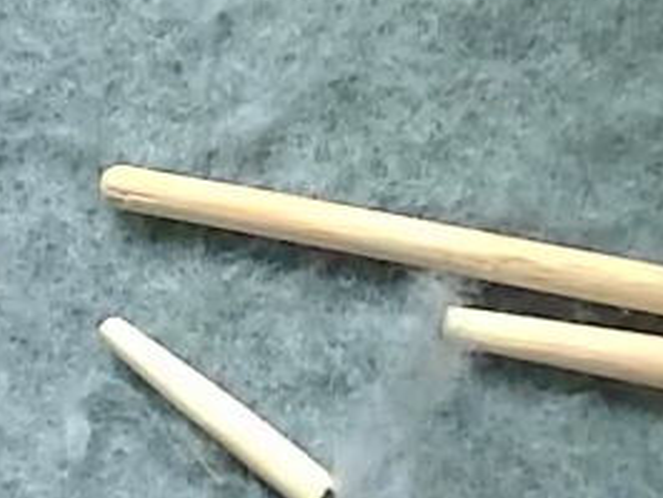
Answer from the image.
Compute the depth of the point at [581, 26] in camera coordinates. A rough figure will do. Approx. 15 centimeters
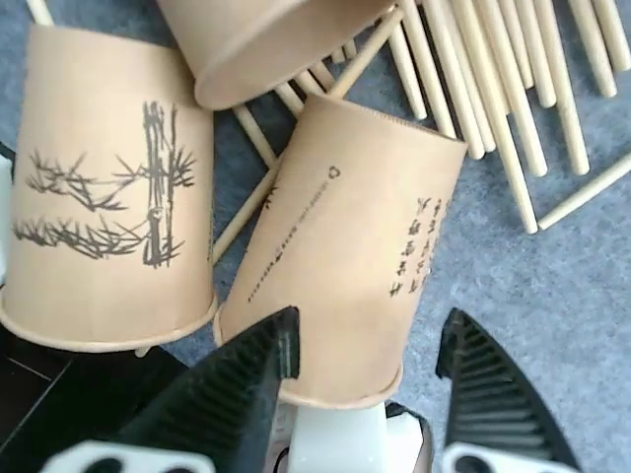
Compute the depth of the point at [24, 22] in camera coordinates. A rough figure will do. Approx. 16 centimeters
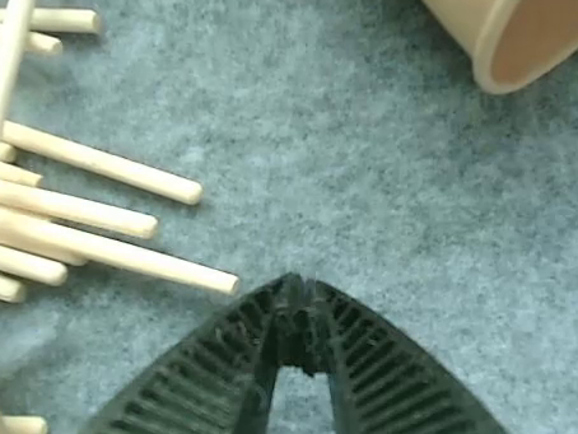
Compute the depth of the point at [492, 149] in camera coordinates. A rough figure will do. Approx. 14 centimeters
